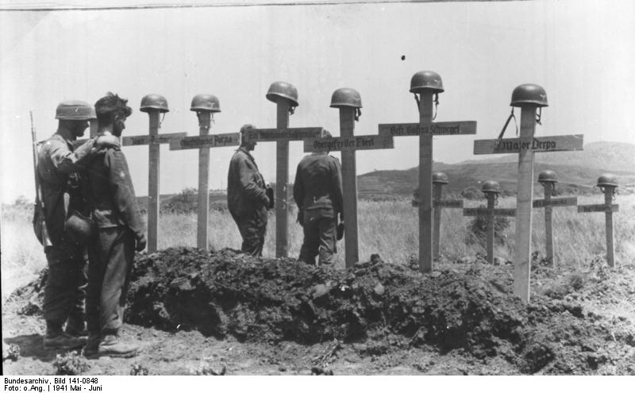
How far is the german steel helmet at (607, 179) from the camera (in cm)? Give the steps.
Endpoints: (596, 181), (617, 181)
Physical size: about 33.2 cm
Size in the image = 617 - 596 = 21 px
Focal length: about 690 px
Depth = focal length * physical size / size in the image = 690 * 33.2 / 21 = 1090.9 cm
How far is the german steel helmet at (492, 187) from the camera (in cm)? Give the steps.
Endpoints: (481, 187), (500, 187)
Physical size: about 29.2 cm
Size in the image = 500 - 481 = 19 px
Depth = focal length * physical size / size in the image = 690 * 29.2 / 19 = 1060.4 cm
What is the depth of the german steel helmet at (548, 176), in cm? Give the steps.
Endpoints: (537, 177), (557, 177)
Physical size: about 31.2 cm
Size in the image = 557 - 537 = 20 px
Depth = focal length * physical size / size in the image = 690 * 31.2 / 20 = 1076.4 cm
